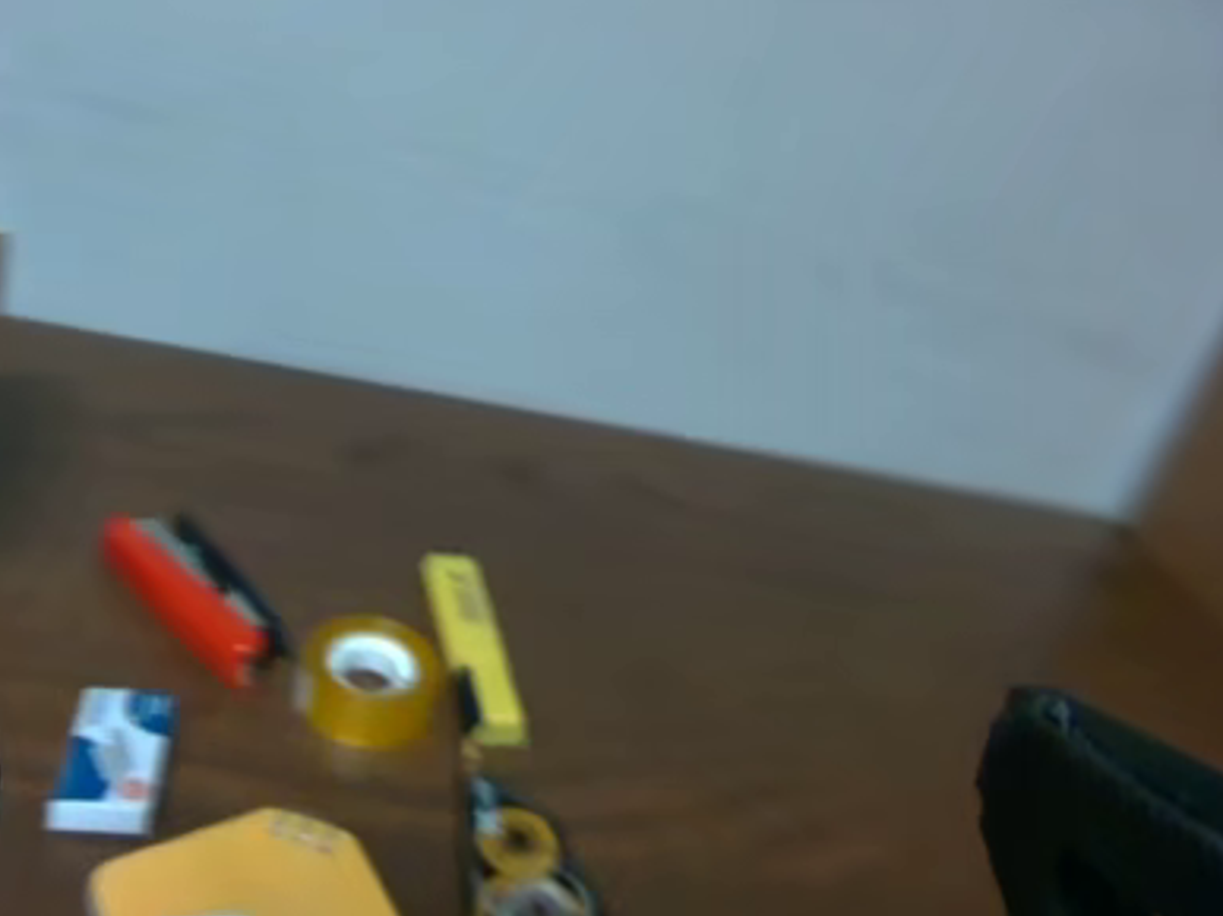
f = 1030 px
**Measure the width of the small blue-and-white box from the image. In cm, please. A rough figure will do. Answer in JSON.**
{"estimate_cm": 3}

